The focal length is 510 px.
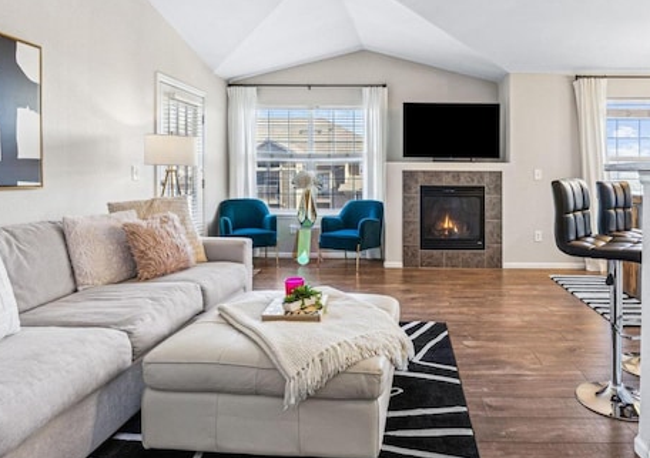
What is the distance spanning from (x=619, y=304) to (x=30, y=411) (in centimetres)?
247

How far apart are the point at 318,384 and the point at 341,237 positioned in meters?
4.01

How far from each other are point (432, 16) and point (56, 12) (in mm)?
3119

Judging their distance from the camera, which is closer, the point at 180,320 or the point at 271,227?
the point at 180,320

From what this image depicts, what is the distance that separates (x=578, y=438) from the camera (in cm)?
208

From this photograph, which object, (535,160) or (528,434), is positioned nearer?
(528,434)

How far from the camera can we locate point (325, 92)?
263 inches

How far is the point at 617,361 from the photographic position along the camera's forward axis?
94.6 inches

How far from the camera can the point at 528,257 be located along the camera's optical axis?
588cm

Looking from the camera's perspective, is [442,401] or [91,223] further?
[91,223]

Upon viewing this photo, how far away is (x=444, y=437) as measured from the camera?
2127 mm

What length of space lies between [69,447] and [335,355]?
0.99 meters

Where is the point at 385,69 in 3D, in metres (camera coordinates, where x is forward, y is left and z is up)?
(6.50, -0.79, 2.08)

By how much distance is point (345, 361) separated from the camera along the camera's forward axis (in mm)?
1925

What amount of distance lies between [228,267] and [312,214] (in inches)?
32.1

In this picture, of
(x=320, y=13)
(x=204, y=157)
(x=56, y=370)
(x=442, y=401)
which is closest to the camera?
(x=56, y=370)

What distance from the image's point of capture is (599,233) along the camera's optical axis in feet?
9.09

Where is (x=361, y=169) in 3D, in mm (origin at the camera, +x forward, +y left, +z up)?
(6691, -489, 794)

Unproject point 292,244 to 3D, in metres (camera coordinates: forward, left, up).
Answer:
(6.81, 0.41, -0.20)

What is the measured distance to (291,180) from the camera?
681 centimetres

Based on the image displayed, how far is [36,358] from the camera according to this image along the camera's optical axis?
6.22 feet

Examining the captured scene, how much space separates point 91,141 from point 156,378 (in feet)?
7.83

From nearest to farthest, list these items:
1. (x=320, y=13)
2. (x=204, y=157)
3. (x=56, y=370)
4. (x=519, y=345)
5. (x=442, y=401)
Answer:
1. (x=56, y=370)
2. (x=442, y=401)
3. (x=519, y=345)
4. (x=320, y=13)
5. (x=204, y=157)
